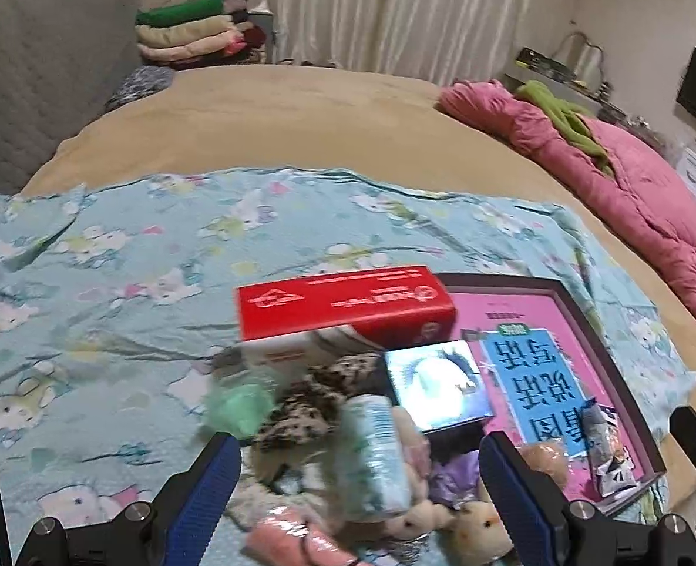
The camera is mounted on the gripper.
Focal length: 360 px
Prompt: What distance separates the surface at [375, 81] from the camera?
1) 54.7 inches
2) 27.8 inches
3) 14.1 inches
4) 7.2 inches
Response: 1) 54.7 inches

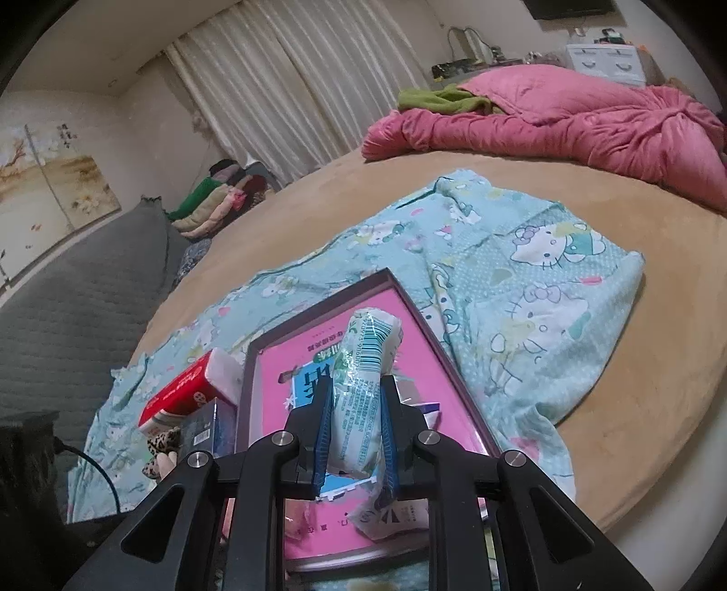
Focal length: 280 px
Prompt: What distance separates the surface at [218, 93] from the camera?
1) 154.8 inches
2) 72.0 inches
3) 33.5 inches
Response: 2) 72.0 inches

